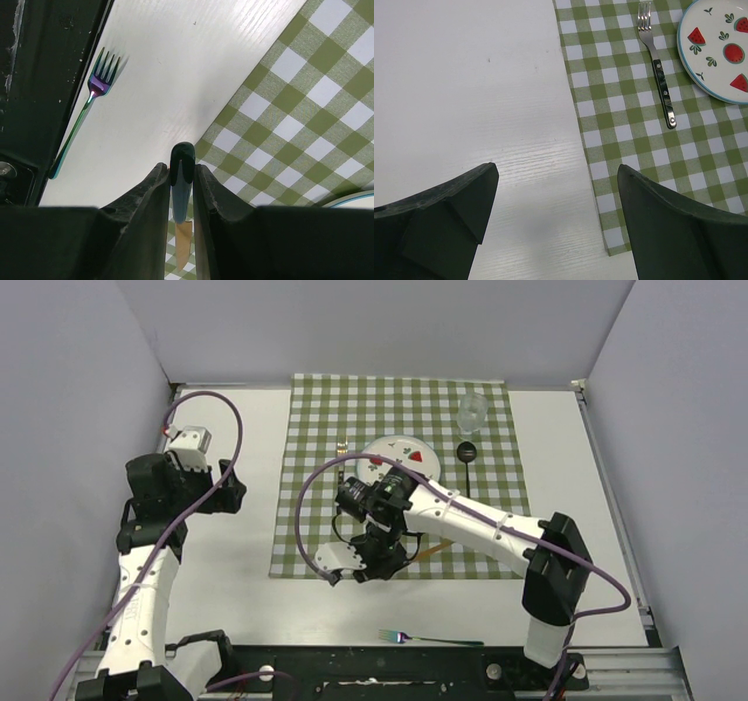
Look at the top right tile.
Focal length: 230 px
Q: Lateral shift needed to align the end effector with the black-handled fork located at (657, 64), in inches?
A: right: 6.1 in
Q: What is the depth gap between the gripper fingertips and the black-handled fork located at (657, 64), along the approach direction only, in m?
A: 0.251 m
